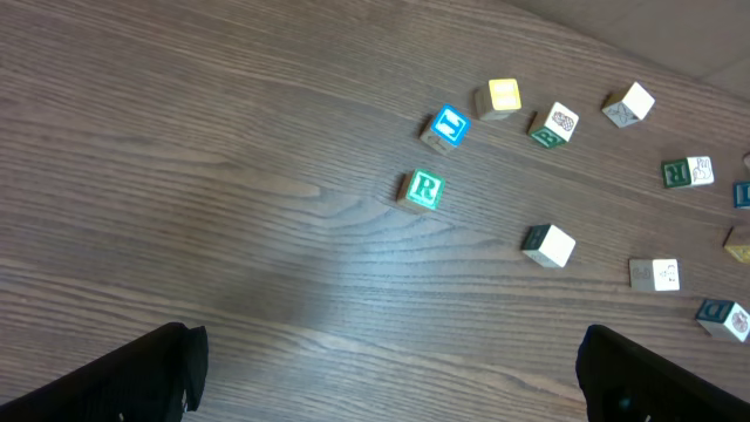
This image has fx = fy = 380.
[request] If you compare how far the yellow cube at (498, 95) and the blue-lettered cube at (443, 134) are from the gripper's fingertips, which one is farther?
[reply] yellow cube
[request] When the wooden cube at (547, 245) is moved to the yellow cube at (498, 95), is the motion up or down in the image?
[reply] up
[request] Would 120 mm of travel straight ahead put the fingertips further forward than the wooden cube at (547, 245)?
[reply] no
[request] Is the wooden cube at (547, 245) situated to the left of the gripper?
[reply] no
[request] Determine whether the gripper fingers lie to the left or right of the green-edged cube at (423, 185) in image coordinates.
[reply] left
